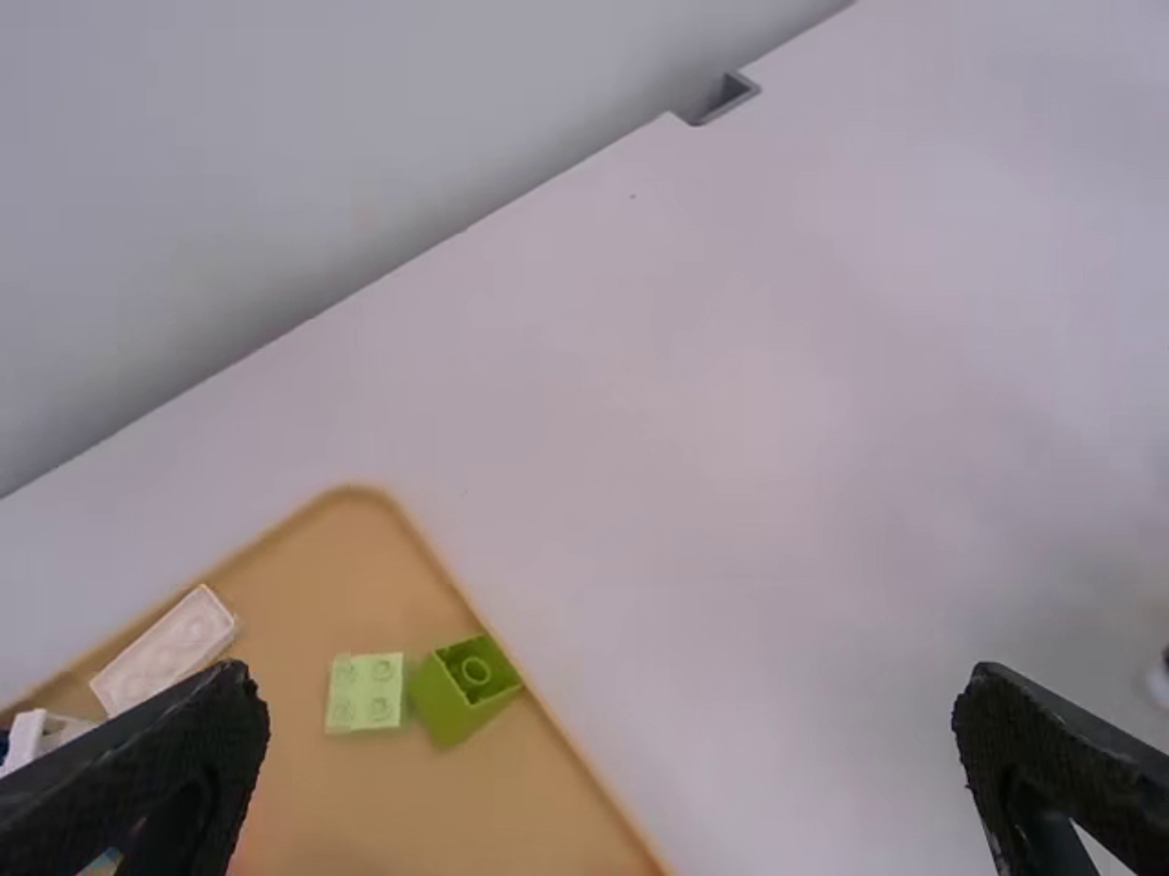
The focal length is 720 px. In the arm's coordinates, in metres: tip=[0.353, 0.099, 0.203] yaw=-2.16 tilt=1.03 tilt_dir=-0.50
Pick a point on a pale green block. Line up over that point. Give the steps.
Pale green block: pixel (368, 694)
Spot straight below the gripper: (685, 830)
Error right in the picture ≈ -0.135 m
Error up in the picture ≈ 0.052 m
Picture right, in the arm's axes = (cos(yaw), sin(yaw)) = (cos(-2.16), sin(-2.16)) = (-0.556, -0.831)
Picture up, in the arm's axes = (-sin(yaw), cos(yaw)) = (0.831, -0.556)
Move = error right × picture right + error up × picture up = -0.135 × (-0.556, -0.831) + 0.052 × (0.831, -0.556) = (0.118, 0.083) m
Goal = tip + move = (0.353, 0.099) + (0.118, 0.083) = (0.471, 0.182) m
Length of the move = √(0.118² + 0.083²) = 0.144 m
Lined up before the move (within 0.02 m)? 0.144 ≥ 0.02, so no
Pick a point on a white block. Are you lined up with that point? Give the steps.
White block: pixel (167, 646)
Spot straight below the gripper: (685, 830)
Error right in the picture ≈ -0.239 m
Error up in the picture ≈ 0.076 m
Picture right, in the arm's axes = (cos(yaw), sin(yaw)) = (cos(-2.16), sin(-2.16)) = (-0.556, -0.831)
Picture up, in the arm's axes = (-sin(yaw), cos(yaw)) = (0.831, -0.556)
Move = error right × picture right + error up × picture up = -0.239 × (-0.556, -0.831) + 0.076 × (0.831, -0.556) = (0.196, 0.156) m
Goal = tip + move = (0.353, 0.099) + (0.196, 0.156) = (0.549, 0.255) m
Length of the move = √(0.196² + 0.156²) = 0.251 m
Lined up (within 0.02 m)? 0.251 ≥ 0.02, so no
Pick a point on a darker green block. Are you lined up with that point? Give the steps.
Darker green block: pixel (466, 687)
Spot straight below the gripper: (685, 830)
Error right in the picture ≈ -0.089 m
Error up in the picture ≈ 0.054 m
Picture right, in the arm's axes = (cos(yaw), sin(yaw)) = (cos(-2.16), sin(-2.16)) = (-0.556, -0.831)
Picture up, in the arm's axes = (-sin(yaw), cos(yaw)) = (0.831, -0.556)
Move = error right × picture right + error up × picture up = -0.089 × (-0.556, -0.831) + 0.054 × (0.831, -0.556) = (0.094, 0.044) m
Goal = tip + move = (0.353, 0.099) + (0.094, 0.044) = (0.447, 0.143) m
Length of the move = √(0.094² + 0.044²) = 0.104 m
Lined up (within 0.02 m)? 0.104 ≥ 0.02, so no
